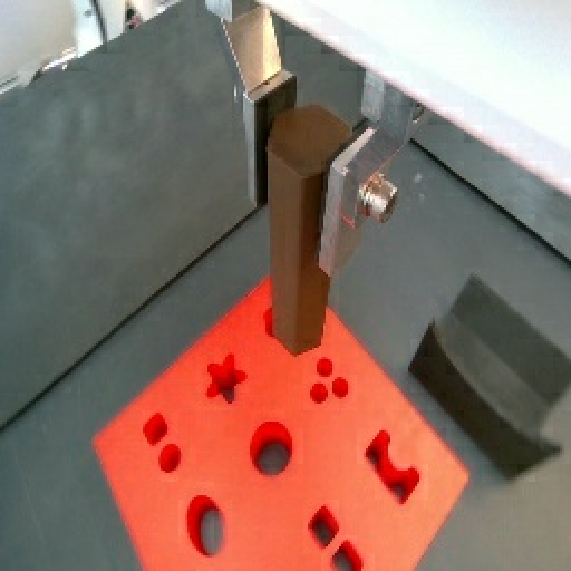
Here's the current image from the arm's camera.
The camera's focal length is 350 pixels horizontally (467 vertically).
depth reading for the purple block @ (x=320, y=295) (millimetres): not visible
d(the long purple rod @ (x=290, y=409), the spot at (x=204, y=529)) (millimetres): long purple rod not visible
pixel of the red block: (x=279, y=449)
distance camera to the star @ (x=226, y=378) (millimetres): 345
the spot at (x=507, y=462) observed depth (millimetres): 313
